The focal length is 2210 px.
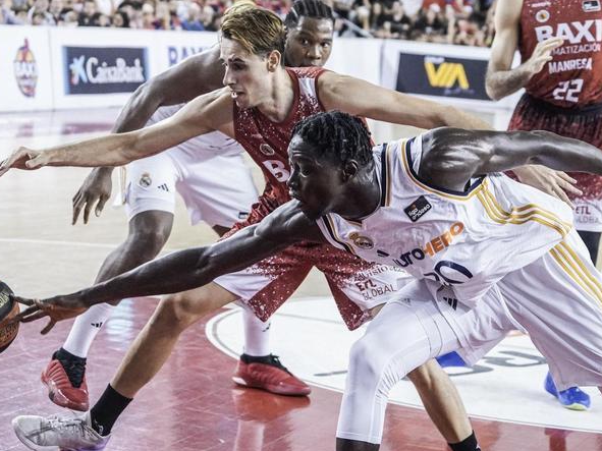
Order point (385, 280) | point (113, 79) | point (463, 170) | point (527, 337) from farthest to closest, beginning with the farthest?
1. point (113, 79)
2. point (527, 337)
3. point (385, 280)
4. point (463, 170)

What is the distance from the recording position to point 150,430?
372 inches

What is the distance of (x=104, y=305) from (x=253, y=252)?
297 centimetres

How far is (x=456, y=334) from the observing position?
7.43 metres

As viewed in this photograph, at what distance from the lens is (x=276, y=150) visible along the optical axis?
854cm

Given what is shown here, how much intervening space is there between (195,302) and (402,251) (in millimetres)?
1777

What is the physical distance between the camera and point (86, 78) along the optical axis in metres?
36.3

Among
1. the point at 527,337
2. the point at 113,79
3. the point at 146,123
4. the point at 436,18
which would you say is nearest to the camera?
the point at 146,123

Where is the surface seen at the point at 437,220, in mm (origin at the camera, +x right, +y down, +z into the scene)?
(426, -16, 6890)

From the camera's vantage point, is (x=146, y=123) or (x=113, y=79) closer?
(x=146, y=123)

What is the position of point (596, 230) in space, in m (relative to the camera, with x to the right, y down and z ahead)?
(1.48, 0.03, 11.08)

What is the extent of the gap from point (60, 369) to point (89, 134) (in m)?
19.3

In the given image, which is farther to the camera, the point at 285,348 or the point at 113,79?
the point at 113,79

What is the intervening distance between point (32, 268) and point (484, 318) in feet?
25.9

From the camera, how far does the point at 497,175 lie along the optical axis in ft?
24.5

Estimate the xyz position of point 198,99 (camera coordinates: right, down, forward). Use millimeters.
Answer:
(-403, -495, 8649)

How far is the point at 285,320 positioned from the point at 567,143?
19.9 feet

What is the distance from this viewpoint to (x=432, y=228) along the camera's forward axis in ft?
22.7

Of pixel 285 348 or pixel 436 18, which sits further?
pixel 436 18

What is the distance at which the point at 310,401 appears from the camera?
34.2 ft

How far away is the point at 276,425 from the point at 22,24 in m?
25.7

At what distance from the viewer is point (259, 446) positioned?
361 inches

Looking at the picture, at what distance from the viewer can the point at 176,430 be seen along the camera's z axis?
31.0 ft
